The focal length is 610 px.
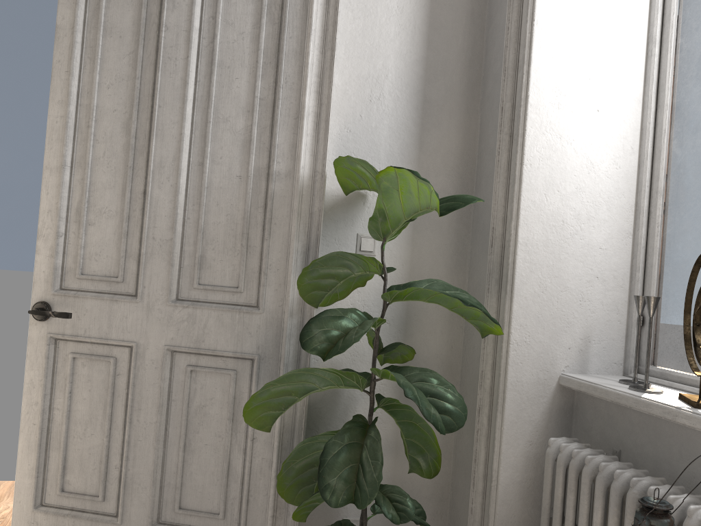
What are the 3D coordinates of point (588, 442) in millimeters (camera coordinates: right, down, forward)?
(800, 584, 2040)

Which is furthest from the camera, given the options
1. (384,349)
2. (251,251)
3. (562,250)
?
(251,251)

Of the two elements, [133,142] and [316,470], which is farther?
[133,142]

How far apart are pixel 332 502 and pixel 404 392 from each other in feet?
1.21

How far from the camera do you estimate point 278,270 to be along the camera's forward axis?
2.26 meters

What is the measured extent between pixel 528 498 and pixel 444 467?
1.30 ft

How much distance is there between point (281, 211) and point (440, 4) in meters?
1.04

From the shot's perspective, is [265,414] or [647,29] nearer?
[265,414]

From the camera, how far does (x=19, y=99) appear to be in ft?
122

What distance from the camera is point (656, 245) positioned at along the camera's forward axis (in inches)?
83.2

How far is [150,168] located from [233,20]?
0.65 meters

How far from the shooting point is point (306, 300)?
2141 mm

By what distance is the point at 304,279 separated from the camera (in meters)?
2.12

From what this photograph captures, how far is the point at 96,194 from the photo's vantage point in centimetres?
240

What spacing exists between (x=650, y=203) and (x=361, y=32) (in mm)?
1232

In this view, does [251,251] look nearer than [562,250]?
No

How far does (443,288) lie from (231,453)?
103 centimetres

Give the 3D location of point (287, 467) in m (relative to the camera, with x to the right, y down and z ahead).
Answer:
(-0.21, 0.68, 2.08)

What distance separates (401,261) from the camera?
2.35 metres

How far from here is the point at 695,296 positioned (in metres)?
1.95

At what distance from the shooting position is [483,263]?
229 cm

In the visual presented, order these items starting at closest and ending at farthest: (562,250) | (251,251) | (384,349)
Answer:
(384,349) < (562,250) < (251,251)

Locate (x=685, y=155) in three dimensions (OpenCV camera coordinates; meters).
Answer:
(1.13, -0.38, 2.04)
